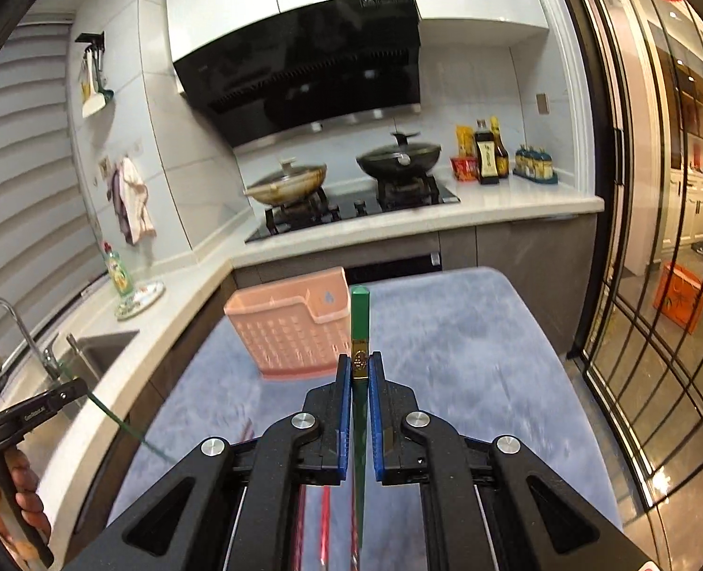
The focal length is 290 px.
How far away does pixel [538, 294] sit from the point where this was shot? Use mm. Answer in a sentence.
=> The depth of pixel [538, 294] is 928 mm.
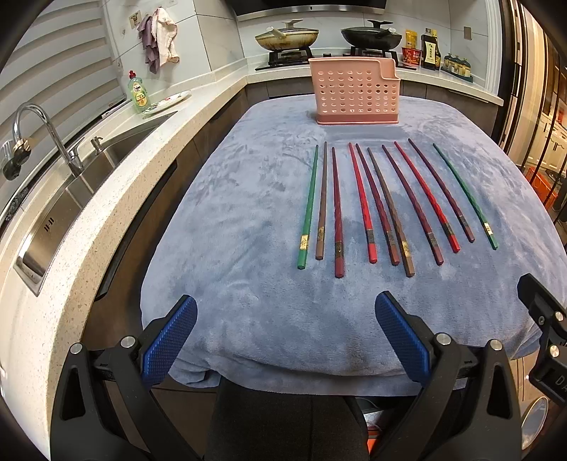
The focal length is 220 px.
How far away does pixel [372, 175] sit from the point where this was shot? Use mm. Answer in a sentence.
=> The depth of pixel [372, 175] is 290 mm.
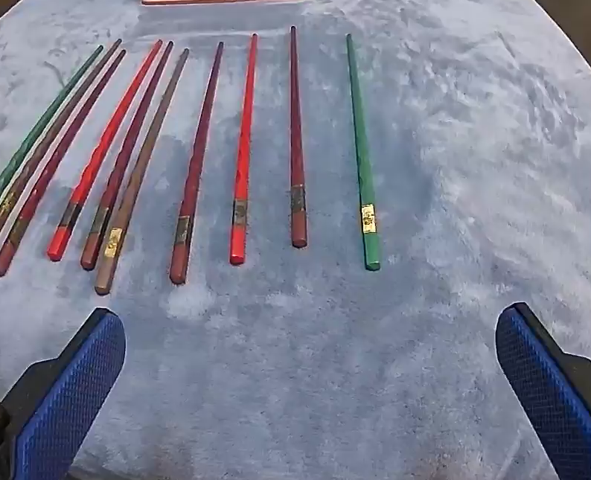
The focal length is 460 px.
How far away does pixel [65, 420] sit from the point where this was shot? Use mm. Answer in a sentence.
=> The depth of pixel [65, 420] is 82 mm.
